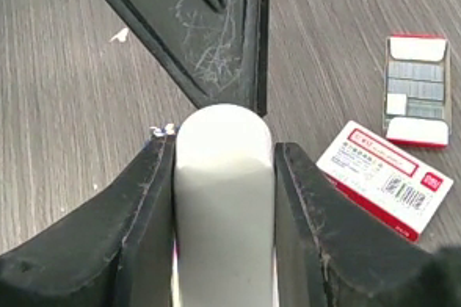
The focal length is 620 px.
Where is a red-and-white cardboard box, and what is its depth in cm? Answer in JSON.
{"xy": [384, 180], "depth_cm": 34.3}
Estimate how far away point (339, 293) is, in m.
0.059
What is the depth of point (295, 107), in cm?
39.2
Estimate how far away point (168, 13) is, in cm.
18.1
